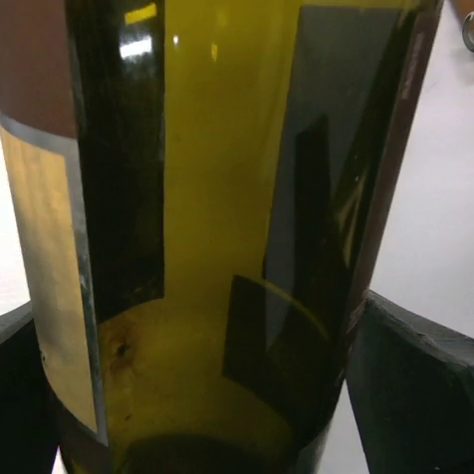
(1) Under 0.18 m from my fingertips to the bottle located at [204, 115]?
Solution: yes
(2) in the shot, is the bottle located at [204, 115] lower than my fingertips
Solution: no
